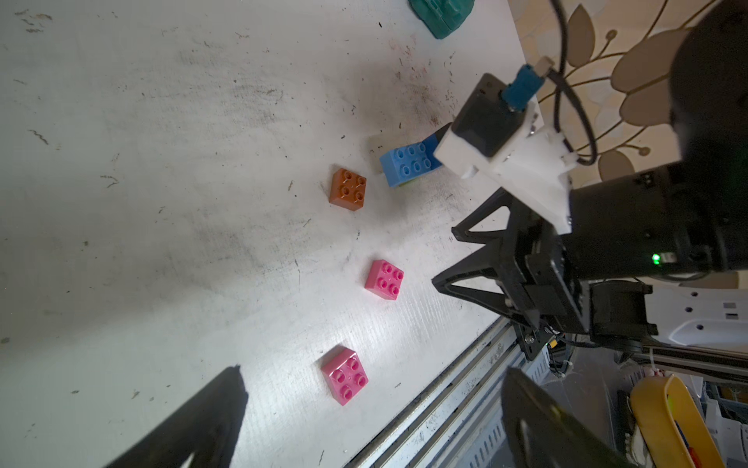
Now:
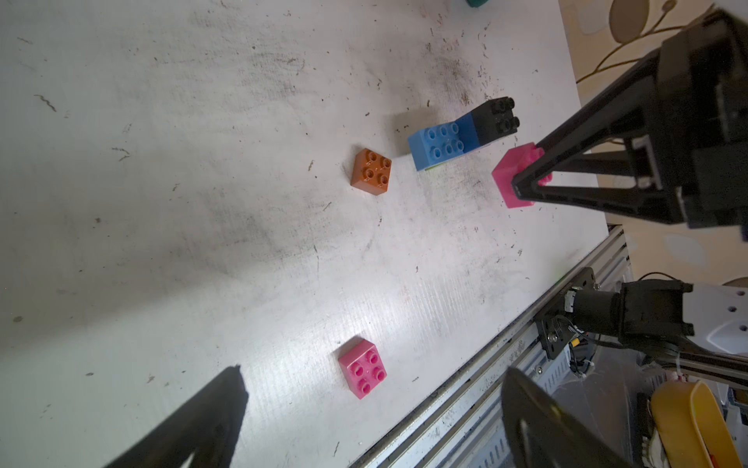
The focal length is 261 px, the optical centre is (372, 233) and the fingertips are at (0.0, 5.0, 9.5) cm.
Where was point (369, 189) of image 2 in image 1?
[346, 205]
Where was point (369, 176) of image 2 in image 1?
[345, 193]
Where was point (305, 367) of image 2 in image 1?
[288, 377]
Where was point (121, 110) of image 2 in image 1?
[110, 141]
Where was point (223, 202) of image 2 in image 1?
[207, 222]
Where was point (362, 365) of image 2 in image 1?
[343, 372]
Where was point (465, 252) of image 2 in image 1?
[441, 261]
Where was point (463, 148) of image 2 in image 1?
[431, 165]
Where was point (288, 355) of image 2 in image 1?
[271, 366]
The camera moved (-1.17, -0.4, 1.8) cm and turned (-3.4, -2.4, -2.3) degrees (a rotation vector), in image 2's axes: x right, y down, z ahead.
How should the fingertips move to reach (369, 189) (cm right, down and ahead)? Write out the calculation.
Match in image 1: (346, 205)
Lens distortion: small
Without the rotation = (346, 205) rotated by (3.4, 2.4, 2.3) degrees = (358, 189)
Parallax in x = 358 - 369 = -11 px
Pixels from centre = 358 - 372 = -14 px
Depth = (focal length * move right - pixels from centre * move ahead) / parallax = (261 * (-1.17) - (-14) * 1.8) / (-11) = (-305.37 - (-25.2)) / (-11) = -280.17 / (-11) = 25.5 cm
Right of the camera ≈ -0.3 cm
Down from the camera ≈ -4.1 cm
Offset = (right, down, depth) - fingertips = (-0.3, -4.1, 25.5) - (0.0, 5.0, 9.5) = (-0.3, -9.1, 16.0) cm
Between the fingers? no
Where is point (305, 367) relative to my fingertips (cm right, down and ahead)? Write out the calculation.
Match in image 1: (288, 377)
Lens distortion: small
Without the rotation = (288, 377) rotated by (3.4, 2.4, 2.3) degrees = (297, 353)
Parallax in y = 353 - 367 = -14 px
Pixels from centre = 353 - 233 = 120 px
Depth = (focal length * move down - pixels from centre * move ahead) / parallax = (261 * (-0.4) - 120 * 1.8) / (-14) = (-104.4 - 216) / (-14) = -320.4 / (-14) = 22.9 cm
Right of the camera ≈ -5.9 cm
Down from the camera ≈ 11.0 cm
Offset = (right, down, depth) - fingertips = (-5.9, 11.0, 22.9) - (0.0, 5.0, 9.5) = (-5.9, 6.0, 13.4) cm
Between the fingers? no
